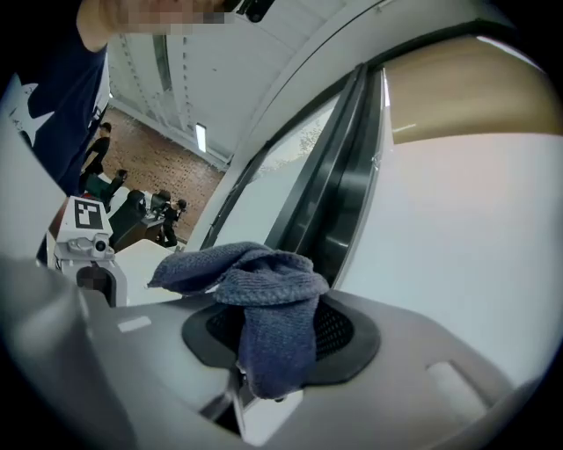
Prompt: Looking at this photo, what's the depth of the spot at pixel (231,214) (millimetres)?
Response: 1524 millimetres from the camera.

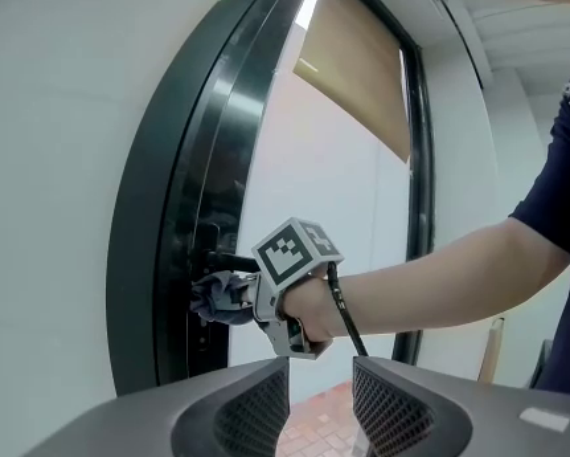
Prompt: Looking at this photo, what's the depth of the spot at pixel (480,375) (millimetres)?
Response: 412 millimetres from the camera.

